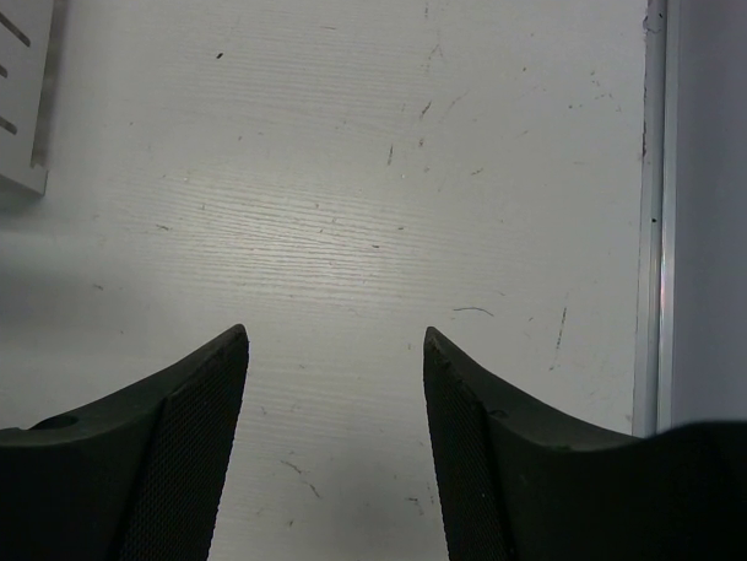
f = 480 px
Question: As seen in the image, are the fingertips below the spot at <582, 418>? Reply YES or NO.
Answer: NO.

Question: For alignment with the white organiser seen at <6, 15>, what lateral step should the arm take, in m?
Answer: 0.215 left

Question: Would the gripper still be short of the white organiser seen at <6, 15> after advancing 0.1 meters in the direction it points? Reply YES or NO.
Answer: YES.

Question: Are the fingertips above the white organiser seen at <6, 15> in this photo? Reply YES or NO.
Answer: NO.

